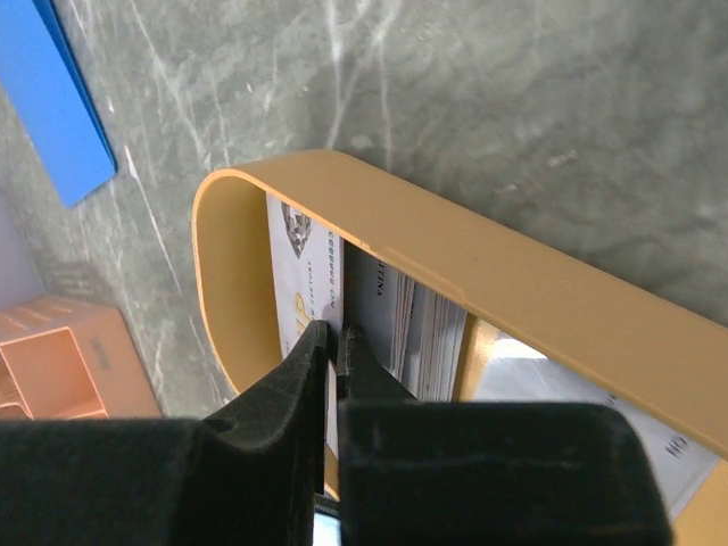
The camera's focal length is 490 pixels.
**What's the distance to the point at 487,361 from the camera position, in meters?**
0.150m

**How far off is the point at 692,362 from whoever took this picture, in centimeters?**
9.2cm

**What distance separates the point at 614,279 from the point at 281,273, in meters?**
0.101m

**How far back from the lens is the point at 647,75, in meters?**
0.100m

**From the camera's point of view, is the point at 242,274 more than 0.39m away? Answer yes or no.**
no

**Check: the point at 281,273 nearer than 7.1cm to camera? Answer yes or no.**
no

